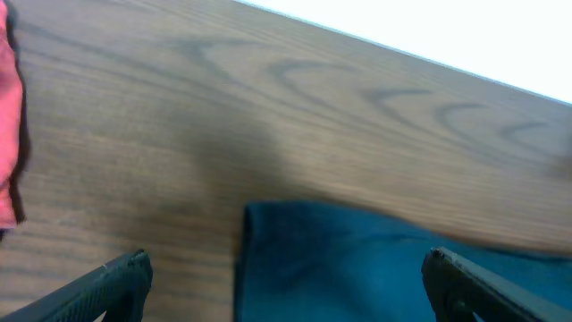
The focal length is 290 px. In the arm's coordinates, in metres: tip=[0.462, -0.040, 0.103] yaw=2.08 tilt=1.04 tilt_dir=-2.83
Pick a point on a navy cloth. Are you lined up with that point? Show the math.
Navy cloth: at (328, 265)
Going straight down, the gripper lands at: (229, 299)
Error right in the picture ≈ 0.071 m
Error up in the picture ≈ 0.026 m
Picture right, in the arm's axes = (cos(yaw), sin(yaw)) = (cos(2.08), sin(2.08)) = (-0.487, 0.873)
Picture up, in the arm's axes = (-sin(yaw), cos(yaw)) = (-0.873, -0.487)
Move = error right * picture right + error up * picture up = 0.071 * (-0.487, 0.873) + 0.026 * (-0.873, -0.487) = (-0.057, 0.049) m
Target = tip + move = (0.462, -0.040) + (-0.057, 0.049) = (0.405, 0.009) m
Distance to move = sqrt((-0.057)^2 + 0.049^2) = 0.075 m
Lined up (within 0.02 m)? 0.075 >= 0.02, so no
